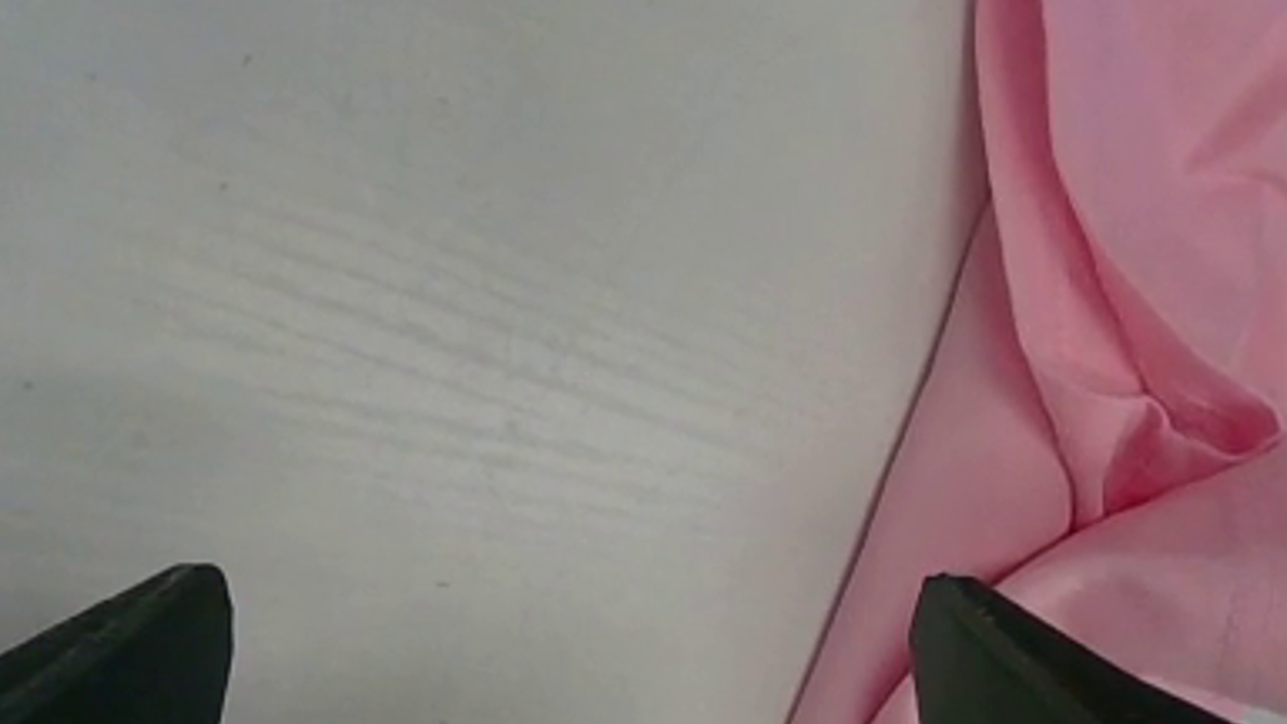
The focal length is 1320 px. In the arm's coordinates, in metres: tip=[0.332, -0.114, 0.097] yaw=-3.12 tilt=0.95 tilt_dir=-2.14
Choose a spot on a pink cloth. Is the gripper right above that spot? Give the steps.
Pink cloth: at (1218, 92)
Spot straight below the gripper: (272, 495)
Error right in the picture ≈ 0.234 m
Error up in the picture ≈ 0.079 m
Picture right, in the arm's axes = (cos(yaw), sin(yaw)) = (cos(-3.12), sin(-3.12)) = (-1.000, -0.022)
Picture up, in the arm's axes = (-sin(yaw), cos(yaw)) = (0.022, -1.000)
Move = error right × picture right + error up × picture up = 0.234 × (-1.000, -0.022) + 0.079 × (0.022, -1.000) = (-0.232, -0.084) m
Goal = tip + move = (0.332, -0.114) + (-0.232, -0.084) = (0.100, -0.198) m
Length of the move = √((-0.232)² + (-0.084)²) = 0.247 m
Lined up (within 0.02 m)? 0.247 ≥ 0.02, so no
